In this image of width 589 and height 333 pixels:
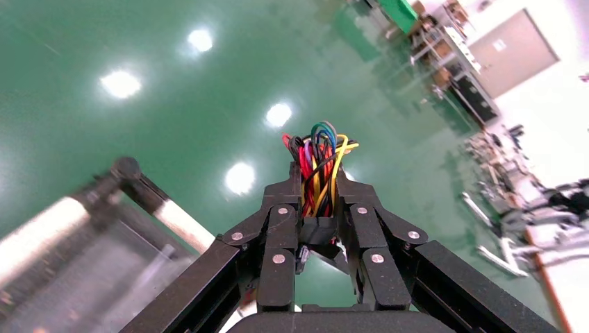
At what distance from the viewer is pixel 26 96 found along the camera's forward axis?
1.154 meters

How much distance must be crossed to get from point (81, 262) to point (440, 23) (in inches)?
250.34

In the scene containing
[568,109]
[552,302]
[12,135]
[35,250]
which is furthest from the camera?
[568,109]

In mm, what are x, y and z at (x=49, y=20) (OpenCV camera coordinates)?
(-1106, -671, 1345)

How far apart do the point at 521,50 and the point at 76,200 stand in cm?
735.5

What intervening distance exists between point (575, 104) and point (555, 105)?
0.260 m

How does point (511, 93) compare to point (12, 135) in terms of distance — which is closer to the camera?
point (12, 135)

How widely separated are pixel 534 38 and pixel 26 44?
723.3 centimetres

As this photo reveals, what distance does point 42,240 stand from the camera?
0.286m

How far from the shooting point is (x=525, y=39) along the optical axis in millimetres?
5573

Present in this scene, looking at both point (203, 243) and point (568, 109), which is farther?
point (568, 109)

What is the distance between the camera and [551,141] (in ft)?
16.246

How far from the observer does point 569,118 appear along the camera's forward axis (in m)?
4.976

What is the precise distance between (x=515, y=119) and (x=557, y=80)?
99.8 cm

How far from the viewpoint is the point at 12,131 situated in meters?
1.077

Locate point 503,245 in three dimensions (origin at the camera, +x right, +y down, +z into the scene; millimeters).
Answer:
(2399, 876, 3483)

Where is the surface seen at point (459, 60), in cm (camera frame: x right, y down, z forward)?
(294.9, -199.2, 544.0)

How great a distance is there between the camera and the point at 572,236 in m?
3.103

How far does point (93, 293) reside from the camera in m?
0.351

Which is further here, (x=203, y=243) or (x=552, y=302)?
(x=552, y=302)

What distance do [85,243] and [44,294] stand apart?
0.064 m

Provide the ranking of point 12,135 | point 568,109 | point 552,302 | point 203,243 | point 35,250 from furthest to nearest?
point 568,109
point 552,302
point 12,135
point 203,243
point 35,250

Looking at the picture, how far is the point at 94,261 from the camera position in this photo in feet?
1.198
